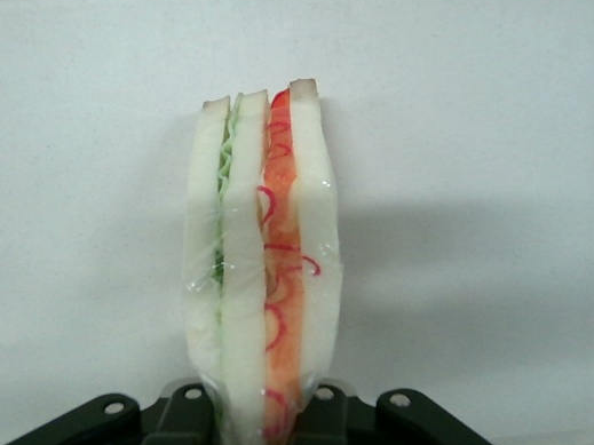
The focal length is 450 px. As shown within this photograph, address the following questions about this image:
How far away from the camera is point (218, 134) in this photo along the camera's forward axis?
5.90 inches

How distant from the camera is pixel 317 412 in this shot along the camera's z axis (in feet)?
0.359

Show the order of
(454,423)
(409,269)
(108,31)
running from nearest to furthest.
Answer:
(454,423), (108,31), (409,269)

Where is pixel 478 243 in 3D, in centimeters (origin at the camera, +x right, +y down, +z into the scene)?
(9.1, 1.0, 22.2)

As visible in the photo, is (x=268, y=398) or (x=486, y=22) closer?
(x=268, y=398)

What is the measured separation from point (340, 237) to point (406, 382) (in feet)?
0.282

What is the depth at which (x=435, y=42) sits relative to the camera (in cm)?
20.5

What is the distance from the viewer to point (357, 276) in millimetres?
221

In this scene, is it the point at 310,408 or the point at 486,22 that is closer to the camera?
the point at 310,408

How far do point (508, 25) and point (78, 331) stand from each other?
25.4 cm

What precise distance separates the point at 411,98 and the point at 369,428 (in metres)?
0.151

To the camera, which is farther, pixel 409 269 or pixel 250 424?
pixel 409 269

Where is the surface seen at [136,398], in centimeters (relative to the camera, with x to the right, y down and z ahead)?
(-8.2, 9.0, 22.7)

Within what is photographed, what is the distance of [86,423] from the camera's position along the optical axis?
4.16 inches

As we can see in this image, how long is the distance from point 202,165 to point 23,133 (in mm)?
114

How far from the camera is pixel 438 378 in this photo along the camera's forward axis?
9.18 inches

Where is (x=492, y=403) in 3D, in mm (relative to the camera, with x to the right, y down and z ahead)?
(105, 97, 238)

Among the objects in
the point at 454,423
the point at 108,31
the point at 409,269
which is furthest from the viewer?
the point at 409,269

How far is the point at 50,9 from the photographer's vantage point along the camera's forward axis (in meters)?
0.193

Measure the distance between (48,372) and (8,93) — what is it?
13.6 cm

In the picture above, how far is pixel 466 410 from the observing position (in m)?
0.237

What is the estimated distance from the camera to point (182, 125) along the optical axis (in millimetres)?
205

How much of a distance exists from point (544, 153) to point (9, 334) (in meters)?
0.278
